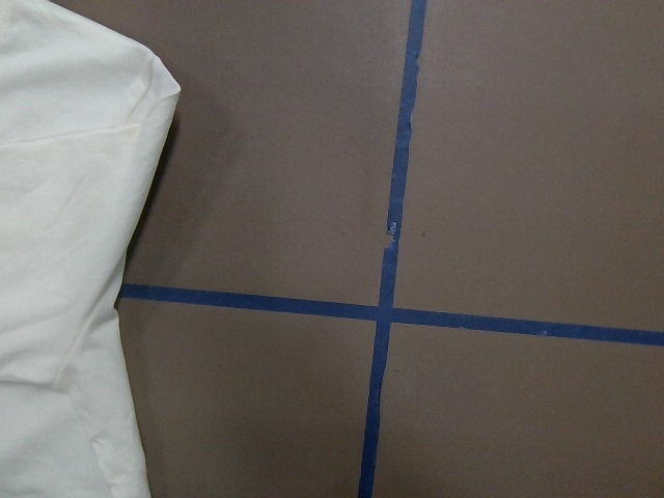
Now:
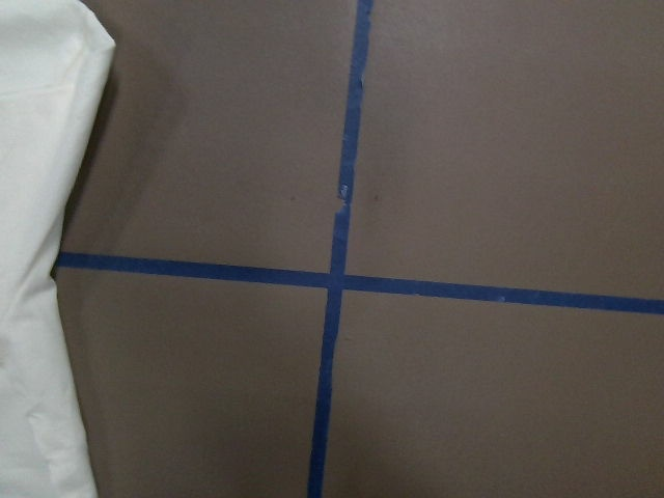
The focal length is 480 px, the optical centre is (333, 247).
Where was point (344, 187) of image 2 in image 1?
[393, 223]
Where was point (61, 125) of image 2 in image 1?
[126, 164]
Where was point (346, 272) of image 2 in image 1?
[394, 305]
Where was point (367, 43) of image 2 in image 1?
[417, 86]
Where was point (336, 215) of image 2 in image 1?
[385, 250]
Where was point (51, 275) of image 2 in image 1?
[114, 306]
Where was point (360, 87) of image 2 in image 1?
[409, 128]
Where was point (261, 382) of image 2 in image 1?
[312, 410]
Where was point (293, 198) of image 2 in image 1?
[344, 234]
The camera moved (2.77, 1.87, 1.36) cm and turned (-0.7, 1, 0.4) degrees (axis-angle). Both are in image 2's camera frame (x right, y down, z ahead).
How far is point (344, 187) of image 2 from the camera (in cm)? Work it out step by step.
Match in image 1: (393, 223)
Lens distortion: small
Without the rotation = (393, 223) rotated by (0.7, -1, -0.4) degrees = (384, 217)
Shift in x = 384 − 344 = 40 px
Pixels from centre = 384 − 333 = 51 px
Depth = (focal length × move right − pixels from centre × move ahead) ÷ shift = (480 × 2.77 − 51 × 1.36) ÷ 40 = (1329.6 − 69.36) ÷ 40 = 1260.24 ÷ 40 = 31.5 cm
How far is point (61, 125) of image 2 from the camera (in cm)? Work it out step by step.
Match in image 1: (126, 164)
Lens distortion: small
Without the rotation = (126, 164) rotated by (0.7, -1, -0.4) degrees = (115, 159)
Shift in x = 115 − 61 = 54 px
Pixels from centre = 115 − 333 = -218 px
Depth = (focal length × move right − pixels from centre × move ahead) ÷ shift = (480 × 2.77 − (-218) × 1.36) ÷ 54 = (1329.6 − (-296.48)) ÷ 54 = 1626.08 ÷ 54 = 30.1 cm
